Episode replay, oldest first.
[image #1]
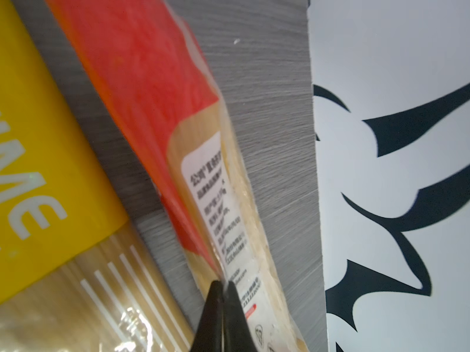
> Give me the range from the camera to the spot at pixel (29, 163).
7.0 cm
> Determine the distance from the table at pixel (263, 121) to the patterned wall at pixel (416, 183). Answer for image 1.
18.1 cm
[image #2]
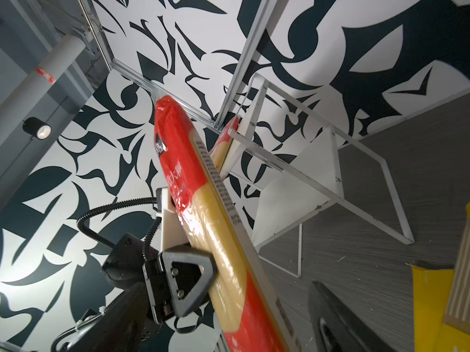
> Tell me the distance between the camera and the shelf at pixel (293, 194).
44.6 cm
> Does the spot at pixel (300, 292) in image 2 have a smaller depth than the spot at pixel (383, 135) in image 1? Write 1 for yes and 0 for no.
0
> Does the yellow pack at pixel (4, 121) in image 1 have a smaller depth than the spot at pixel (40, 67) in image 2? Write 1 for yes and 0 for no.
1
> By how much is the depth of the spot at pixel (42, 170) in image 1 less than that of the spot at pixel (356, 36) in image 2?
35.3 cm
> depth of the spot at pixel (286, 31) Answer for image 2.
47.3 cm
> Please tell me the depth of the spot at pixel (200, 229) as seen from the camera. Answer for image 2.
18.1 cm
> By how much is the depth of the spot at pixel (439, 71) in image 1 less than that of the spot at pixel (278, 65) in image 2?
37.1 cm
